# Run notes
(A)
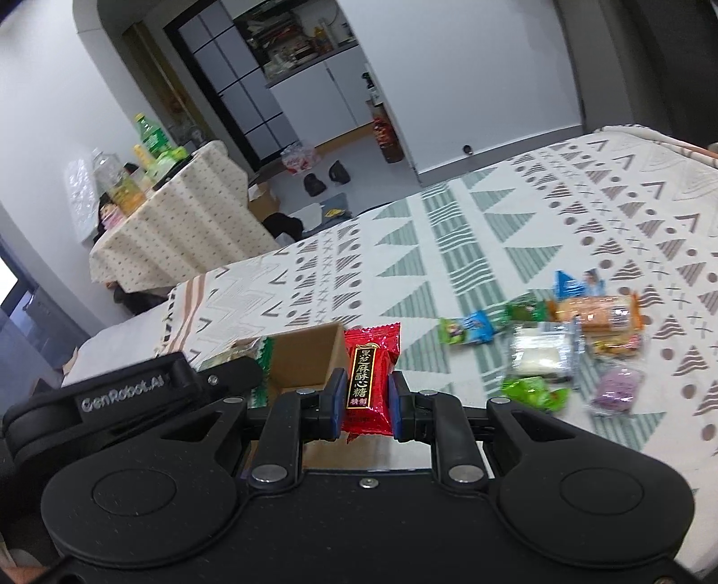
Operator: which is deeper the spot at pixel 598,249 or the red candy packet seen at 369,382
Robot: the spot at pixel 598,249
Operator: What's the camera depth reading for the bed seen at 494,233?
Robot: around 43.4 cm
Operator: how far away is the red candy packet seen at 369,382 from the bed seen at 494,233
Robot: around 36.9 cm
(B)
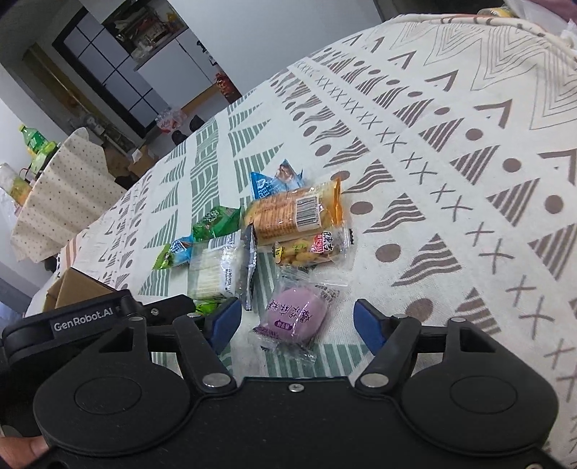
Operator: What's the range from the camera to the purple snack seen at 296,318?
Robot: around 15.1 cm
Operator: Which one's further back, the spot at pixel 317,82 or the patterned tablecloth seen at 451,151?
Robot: the spot at pixel 317,82
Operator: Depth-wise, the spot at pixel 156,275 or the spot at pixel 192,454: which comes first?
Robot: the spot at pixel 192,454
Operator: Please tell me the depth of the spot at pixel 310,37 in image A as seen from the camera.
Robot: around 215.9 cm
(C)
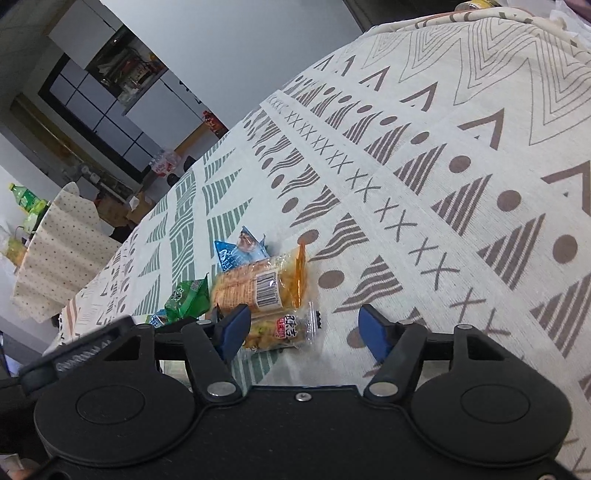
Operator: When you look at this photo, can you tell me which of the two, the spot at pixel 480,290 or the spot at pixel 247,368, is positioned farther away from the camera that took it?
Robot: the spot at pixel 247,368
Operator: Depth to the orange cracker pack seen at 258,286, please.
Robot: around 18.0 cm
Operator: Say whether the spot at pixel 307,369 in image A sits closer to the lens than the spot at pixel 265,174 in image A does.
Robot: yes
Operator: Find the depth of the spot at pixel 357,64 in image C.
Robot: around 30.6 cm
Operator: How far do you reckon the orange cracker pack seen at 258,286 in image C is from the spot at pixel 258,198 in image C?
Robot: around 12.8 cm
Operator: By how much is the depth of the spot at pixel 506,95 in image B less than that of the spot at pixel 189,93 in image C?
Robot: 184.8 cm
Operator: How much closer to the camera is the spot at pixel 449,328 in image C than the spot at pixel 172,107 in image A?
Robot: 223.9 cm
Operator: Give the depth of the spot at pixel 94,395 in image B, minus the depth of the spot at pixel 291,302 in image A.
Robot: -50.8 cm
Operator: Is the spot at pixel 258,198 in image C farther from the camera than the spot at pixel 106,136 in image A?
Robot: no
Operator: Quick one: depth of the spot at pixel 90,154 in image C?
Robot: around 232.0 cm
